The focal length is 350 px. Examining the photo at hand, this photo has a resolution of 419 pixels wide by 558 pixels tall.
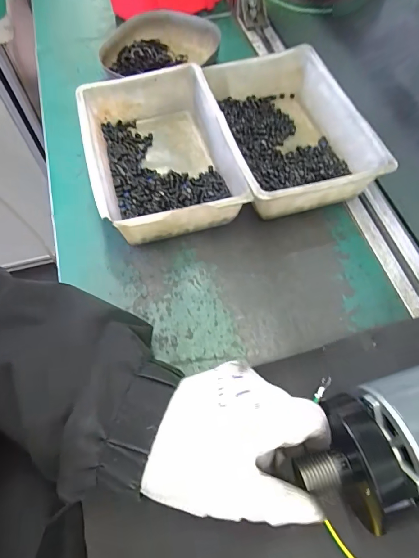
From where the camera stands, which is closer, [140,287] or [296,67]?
[140,287]

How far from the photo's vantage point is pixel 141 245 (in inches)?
14.05

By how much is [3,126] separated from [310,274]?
67.1 centimetres

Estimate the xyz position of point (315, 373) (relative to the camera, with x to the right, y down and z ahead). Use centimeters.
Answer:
(8.5, 7.6, 28.3)

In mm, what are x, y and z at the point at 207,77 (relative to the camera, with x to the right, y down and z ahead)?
(-2, -231, 404)

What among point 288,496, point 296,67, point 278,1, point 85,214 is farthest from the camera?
point 278,1

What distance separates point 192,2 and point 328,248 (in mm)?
507

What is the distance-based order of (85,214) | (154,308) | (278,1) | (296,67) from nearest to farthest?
(154,308), (85,214), (296,67), (278,1)

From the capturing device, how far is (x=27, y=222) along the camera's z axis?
80.9cm

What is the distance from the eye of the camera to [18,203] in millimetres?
772

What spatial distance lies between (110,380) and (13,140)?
68.7cm

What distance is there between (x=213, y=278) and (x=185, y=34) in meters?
0.37

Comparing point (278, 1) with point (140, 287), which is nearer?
point (140, 287)

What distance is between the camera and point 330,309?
1.043ft

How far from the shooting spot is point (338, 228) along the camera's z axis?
1.164ft

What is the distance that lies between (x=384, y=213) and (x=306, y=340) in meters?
0.17

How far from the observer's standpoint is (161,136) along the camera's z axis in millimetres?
433

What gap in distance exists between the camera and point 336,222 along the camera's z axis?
0.36 meters

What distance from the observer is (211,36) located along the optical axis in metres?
0.48

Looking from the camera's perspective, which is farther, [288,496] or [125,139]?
[125,139]

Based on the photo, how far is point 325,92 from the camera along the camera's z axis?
0.41 meters

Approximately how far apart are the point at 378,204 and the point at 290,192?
116 millimetres

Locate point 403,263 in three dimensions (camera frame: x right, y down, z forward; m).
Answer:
(0.188, -0.015, 0.344)
